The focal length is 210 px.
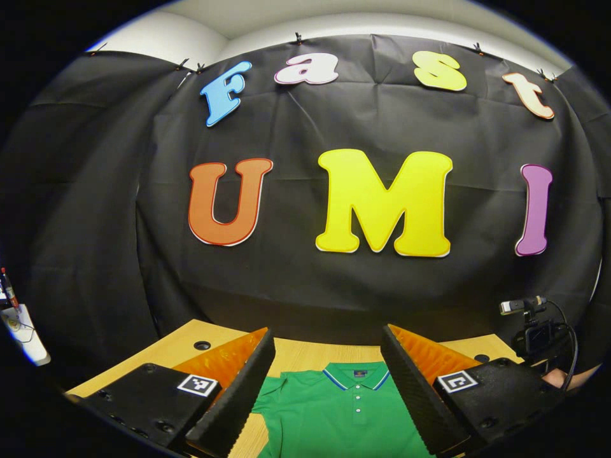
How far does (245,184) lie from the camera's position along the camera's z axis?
520 mm

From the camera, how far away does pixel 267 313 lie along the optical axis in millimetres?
542

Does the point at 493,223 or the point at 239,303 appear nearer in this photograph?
the point at 493,223

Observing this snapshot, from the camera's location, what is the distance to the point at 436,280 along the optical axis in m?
0.411

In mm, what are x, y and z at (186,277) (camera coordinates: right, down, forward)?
(-429, 185, 615)

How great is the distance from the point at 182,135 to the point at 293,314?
2.571 feet

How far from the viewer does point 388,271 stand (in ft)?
1.452

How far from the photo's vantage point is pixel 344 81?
42.3cm

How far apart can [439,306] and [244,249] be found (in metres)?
0.553

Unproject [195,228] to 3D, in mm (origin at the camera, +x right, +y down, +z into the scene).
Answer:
(-353, -5, 580)

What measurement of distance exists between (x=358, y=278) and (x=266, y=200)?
1.038 ft

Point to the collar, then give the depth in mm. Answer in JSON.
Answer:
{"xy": [355, 377], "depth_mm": 332}

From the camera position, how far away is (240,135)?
0.517 meters

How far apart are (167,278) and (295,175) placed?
0.645 meters

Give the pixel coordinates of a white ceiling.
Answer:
(341, 16)

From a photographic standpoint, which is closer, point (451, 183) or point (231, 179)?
point (451, 183)

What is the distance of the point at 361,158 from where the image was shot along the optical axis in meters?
0.437

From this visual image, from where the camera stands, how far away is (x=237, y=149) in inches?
20.56
